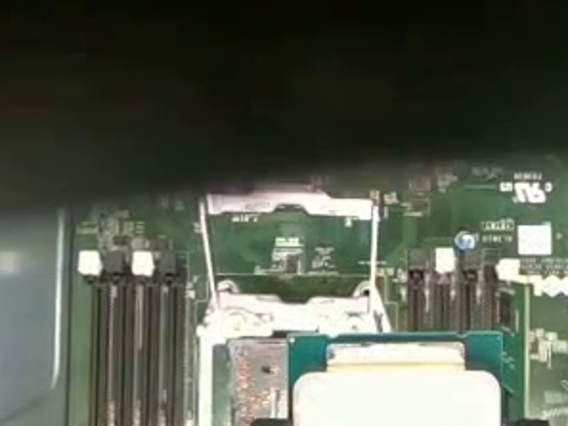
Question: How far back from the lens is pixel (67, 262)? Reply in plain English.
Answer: The distance between the lens and pixel (67, 262) is 31.2 centimetres.

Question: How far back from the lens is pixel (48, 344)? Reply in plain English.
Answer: The distance between the lens and pixel (48, 344) is 30.1 centimetres.

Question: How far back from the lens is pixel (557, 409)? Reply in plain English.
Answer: The distance between the lens and pixel (557, 409) is 29.3 centimetres.

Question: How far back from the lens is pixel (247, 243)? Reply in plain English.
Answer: The distance between the lens and pixel (247, 243) is 30.7 centimetres.

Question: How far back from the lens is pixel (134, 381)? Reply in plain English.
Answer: The distance between the lens and pixel (134, 381) is 31.2 centimetres.

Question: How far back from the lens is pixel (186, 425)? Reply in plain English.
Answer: The distance between the lens and pixel (186, 425) is 31.0 centimetres.

